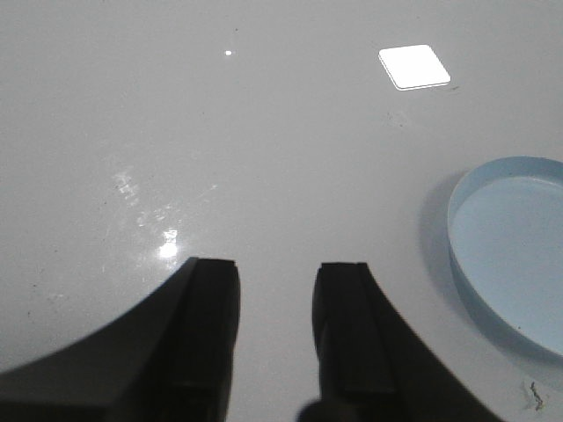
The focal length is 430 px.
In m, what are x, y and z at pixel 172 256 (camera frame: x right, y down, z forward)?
(-0.087, 0.051, 0.342)

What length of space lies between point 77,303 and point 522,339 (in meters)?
0.322

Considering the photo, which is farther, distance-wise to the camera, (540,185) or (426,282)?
(540,185)

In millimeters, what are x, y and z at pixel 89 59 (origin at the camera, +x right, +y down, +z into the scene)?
(-213, -146, 480)

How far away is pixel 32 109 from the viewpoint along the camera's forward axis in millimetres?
429

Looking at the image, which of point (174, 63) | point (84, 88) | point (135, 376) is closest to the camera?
point (135, 376)

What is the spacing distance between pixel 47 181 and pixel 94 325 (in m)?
0.144

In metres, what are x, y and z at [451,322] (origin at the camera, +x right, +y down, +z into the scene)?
(0.126, 0.097, 0.323)

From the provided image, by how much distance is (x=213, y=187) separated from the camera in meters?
0.384

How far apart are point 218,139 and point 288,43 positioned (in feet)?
0.572

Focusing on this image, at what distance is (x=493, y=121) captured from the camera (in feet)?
1.488

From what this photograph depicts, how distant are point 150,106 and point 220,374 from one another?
1.323ft

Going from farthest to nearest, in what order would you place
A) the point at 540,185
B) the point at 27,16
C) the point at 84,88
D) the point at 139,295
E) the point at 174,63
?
the point at 27,16 > the point at 174,63 > the point at 84,88 > the point at 540,185 > the point at 139,295

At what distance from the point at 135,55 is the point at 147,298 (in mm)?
453

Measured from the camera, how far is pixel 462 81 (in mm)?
491

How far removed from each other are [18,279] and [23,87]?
22.3 centimetres

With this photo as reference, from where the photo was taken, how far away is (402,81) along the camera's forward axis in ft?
1.593

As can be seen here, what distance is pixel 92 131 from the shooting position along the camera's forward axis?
1.365 feet

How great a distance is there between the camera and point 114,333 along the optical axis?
7.9 cm

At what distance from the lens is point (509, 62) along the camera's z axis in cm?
51.5

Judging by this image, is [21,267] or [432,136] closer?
[21,267]

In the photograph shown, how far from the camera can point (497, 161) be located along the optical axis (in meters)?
0.396

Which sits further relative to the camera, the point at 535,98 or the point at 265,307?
the point at 535,98
